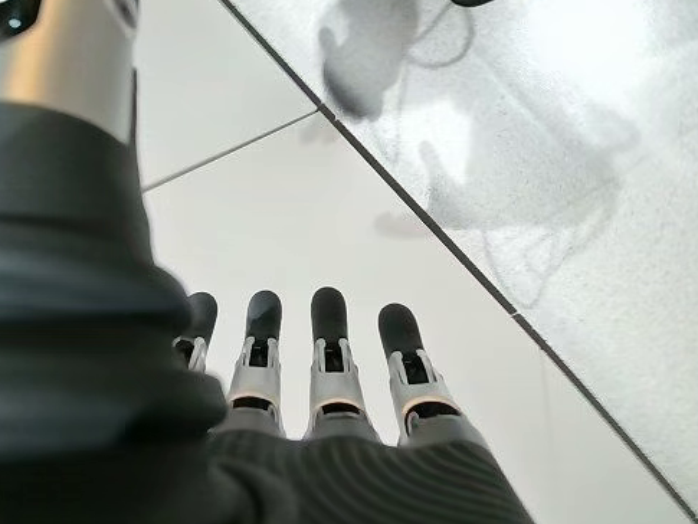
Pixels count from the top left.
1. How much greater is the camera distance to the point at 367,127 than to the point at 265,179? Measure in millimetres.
268 millimeters
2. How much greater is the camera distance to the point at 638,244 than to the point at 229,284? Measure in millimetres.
359 millimeters
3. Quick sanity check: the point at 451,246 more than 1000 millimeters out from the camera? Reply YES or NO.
NO
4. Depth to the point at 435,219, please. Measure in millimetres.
672 millimeters
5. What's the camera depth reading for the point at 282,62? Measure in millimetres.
611 millimeters
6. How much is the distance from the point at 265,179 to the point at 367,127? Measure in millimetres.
309 millimeters
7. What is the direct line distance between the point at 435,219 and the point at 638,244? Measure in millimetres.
231 millimeters
